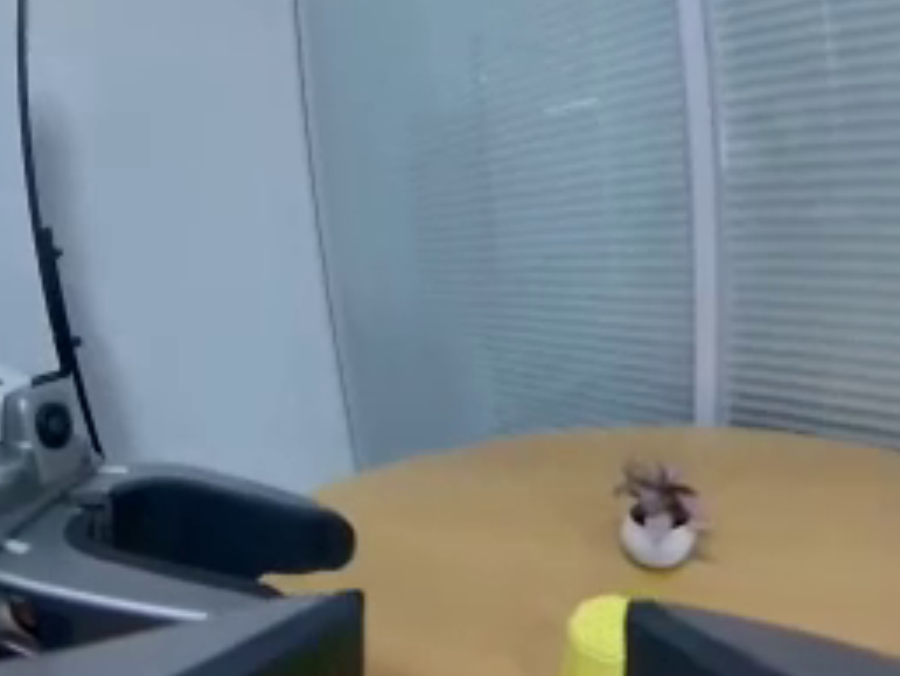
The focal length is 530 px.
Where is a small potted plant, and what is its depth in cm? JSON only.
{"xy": [663, 527], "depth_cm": 39.2}
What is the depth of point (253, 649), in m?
0.079
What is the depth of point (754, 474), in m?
0.556
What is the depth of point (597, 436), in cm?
71.0
